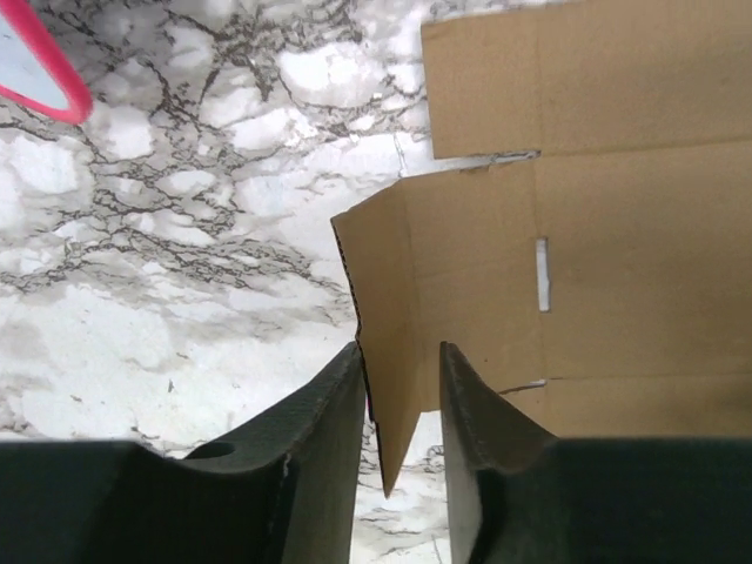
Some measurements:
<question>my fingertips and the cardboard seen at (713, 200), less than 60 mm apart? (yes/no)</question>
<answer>no</answer>
